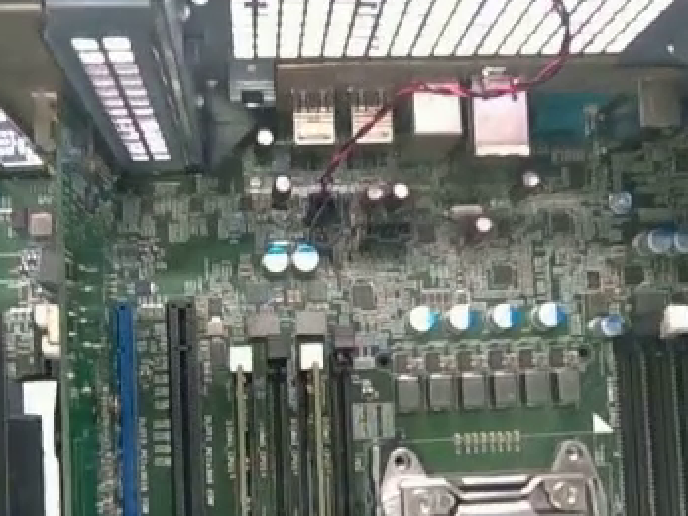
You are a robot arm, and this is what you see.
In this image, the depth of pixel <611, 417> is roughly 10 in.
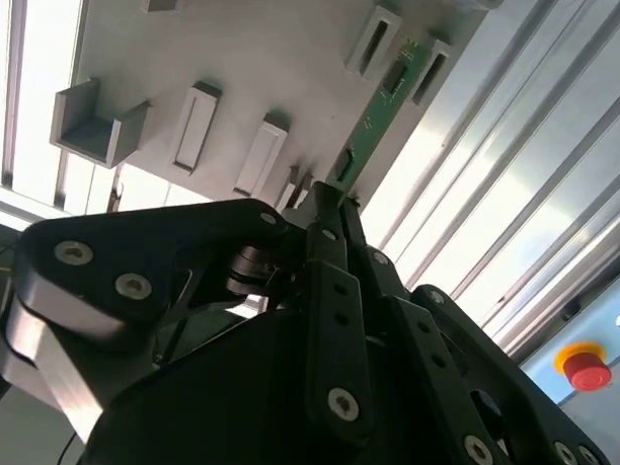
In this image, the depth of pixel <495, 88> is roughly 10 in.
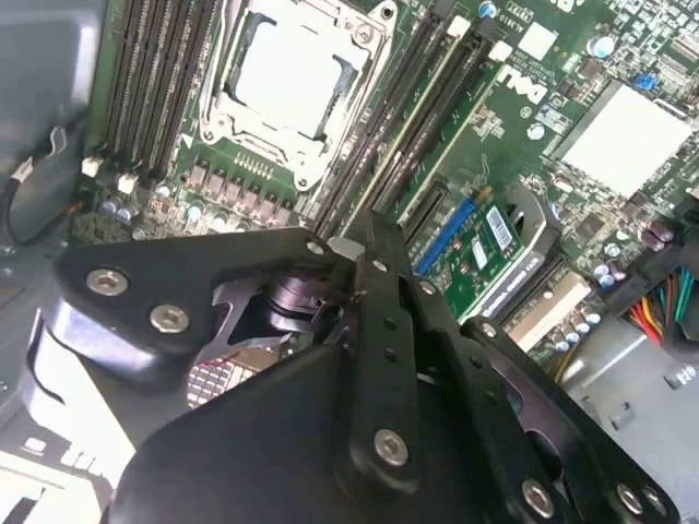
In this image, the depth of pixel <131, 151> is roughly 9 in.
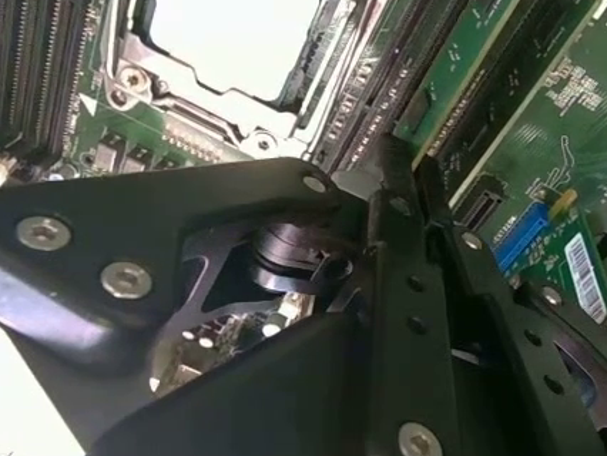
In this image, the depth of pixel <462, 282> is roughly 4 in.
